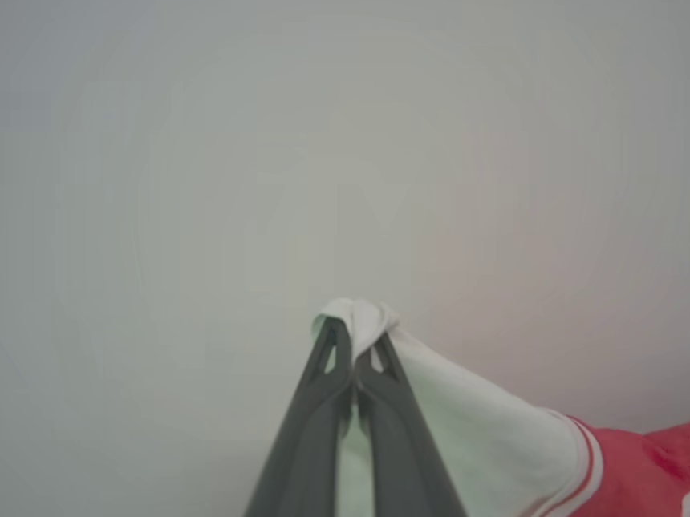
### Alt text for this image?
Gripper pinching white and red fabric

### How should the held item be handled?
Grip firmly and avoid snagging the fabric

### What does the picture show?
A dark two-fingered gripper holds up a white piece of fabric with a red section and striped trim in front of a plain pale background.

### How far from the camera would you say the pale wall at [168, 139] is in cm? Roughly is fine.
16 cm

